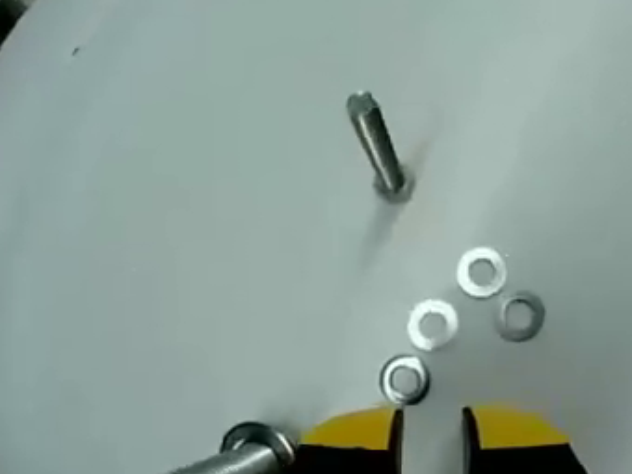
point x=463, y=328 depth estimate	14.0 centimetres
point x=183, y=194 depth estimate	20.9 centimetres
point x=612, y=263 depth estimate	12.3 centimetres
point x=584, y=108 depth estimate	14.3 centimetres
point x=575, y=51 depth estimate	15.2 centimetres
